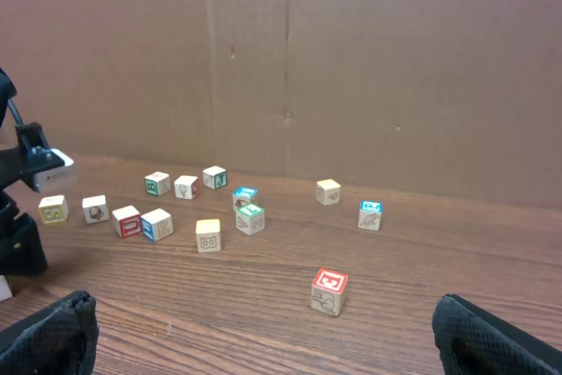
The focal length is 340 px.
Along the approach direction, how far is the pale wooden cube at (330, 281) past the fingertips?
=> 19.4 centimetres
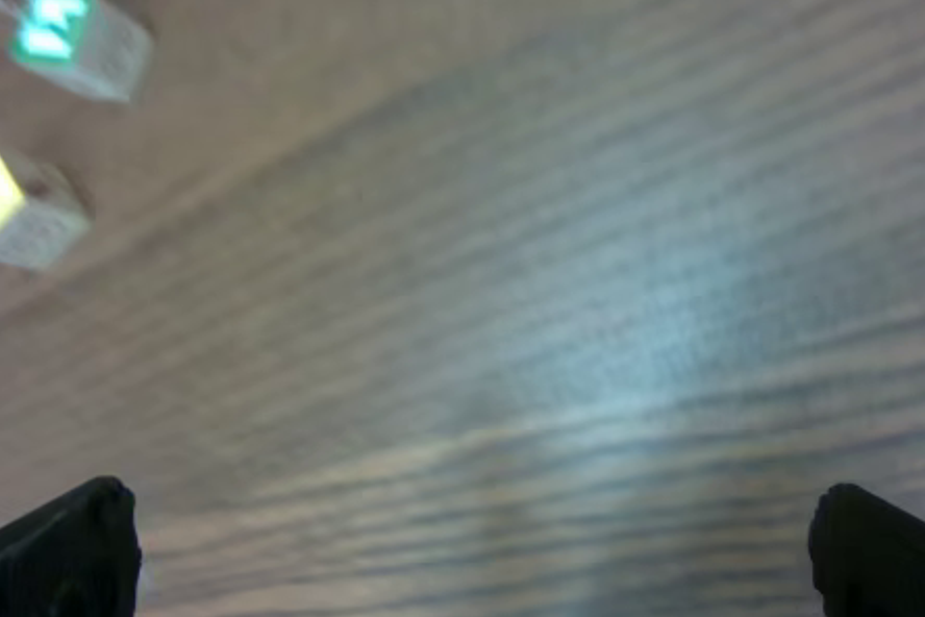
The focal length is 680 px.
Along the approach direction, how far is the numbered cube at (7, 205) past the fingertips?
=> 14.6 centimetres
